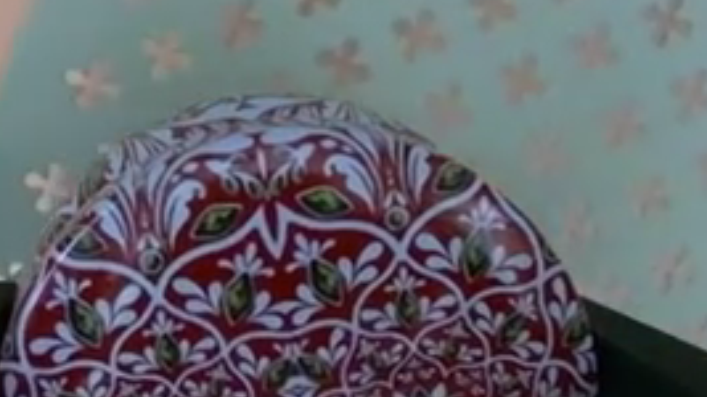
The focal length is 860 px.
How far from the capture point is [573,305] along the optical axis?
9.4 centimetres

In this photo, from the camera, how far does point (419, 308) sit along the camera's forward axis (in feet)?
0.29

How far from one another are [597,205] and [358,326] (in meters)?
0.07

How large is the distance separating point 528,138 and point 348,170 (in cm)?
5.8

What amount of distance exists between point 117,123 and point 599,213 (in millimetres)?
76

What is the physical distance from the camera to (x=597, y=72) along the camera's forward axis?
13.8cm

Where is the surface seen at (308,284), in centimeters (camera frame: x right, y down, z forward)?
(-0.5, 0.9, 8.6)

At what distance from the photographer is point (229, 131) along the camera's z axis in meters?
0.09

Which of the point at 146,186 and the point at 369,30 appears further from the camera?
the point at 369,30

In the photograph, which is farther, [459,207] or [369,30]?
[369,30]

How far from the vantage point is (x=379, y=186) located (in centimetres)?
8.7

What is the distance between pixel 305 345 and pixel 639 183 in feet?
0.25

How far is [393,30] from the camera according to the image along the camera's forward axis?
0.433ft

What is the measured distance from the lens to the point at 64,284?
3.21 inches

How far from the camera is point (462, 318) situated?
3.56 inches

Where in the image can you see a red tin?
(297, 369)

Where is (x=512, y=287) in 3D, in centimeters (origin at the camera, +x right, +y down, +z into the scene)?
(1.5, 0.9, 9.1)
